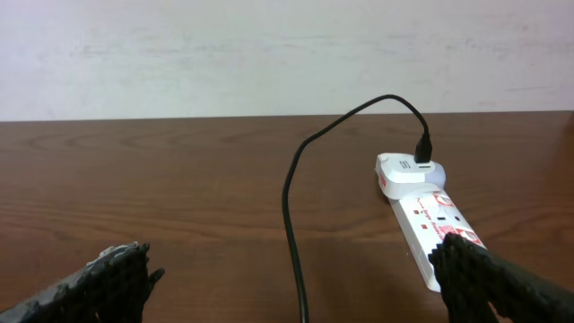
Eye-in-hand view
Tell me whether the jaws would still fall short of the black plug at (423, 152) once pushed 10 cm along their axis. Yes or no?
yes

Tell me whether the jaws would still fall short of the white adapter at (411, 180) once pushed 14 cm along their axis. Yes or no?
yes

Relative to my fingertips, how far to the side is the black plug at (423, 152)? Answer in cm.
right: 15.9 cm

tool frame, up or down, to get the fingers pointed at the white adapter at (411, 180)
down

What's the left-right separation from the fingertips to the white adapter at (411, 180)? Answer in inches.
right: 5.6 in

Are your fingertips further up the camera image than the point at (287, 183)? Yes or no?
no

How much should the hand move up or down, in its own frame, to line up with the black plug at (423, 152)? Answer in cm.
down: 5.9 cm

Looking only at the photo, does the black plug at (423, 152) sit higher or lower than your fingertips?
higher

